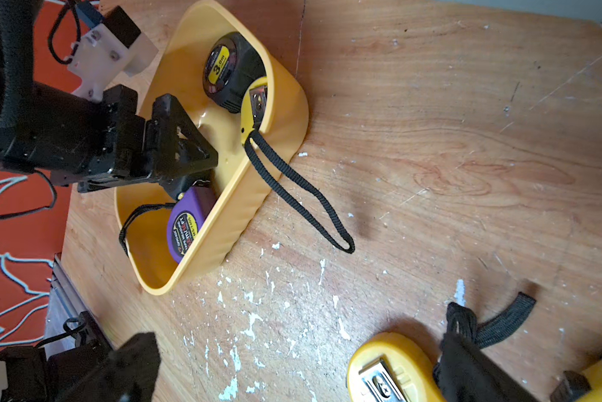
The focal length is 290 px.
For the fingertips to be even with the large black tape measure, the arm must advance 22.2 cm.
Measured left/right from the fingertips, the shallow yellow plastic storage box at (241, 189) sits 5.1 cm to the left.
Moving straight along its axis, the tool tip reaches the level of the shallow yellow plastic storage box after 14.3 cm.
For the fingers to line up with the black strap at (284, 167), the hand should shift 1.5 cm to the left.
